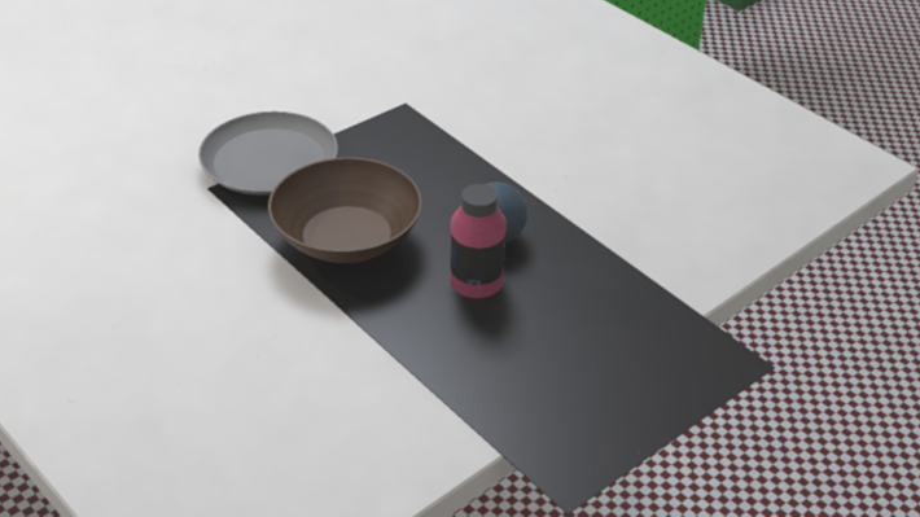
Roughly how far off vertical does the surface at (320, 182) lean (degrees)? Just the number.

36

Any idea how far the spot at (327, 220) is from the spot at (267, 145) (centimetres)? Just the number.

14.1

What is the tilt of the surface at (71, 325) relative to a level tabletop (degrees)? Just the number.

0

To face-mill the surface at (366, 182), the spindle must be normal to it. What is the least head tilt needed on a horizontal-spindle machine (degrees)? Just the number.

38

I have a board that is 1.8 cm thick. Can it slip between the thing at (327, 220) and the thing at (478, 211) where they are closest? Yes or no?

Yes.

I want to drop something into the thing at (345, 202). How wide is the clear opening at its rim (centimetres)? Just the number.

13.2

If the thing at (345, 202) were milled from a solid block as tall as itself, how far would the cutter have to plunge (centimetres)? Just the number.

3.6

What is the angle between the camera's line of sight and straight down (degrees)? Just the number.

49

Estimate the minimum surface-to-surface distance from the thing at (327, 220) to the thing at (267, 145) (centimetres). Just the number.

2.0

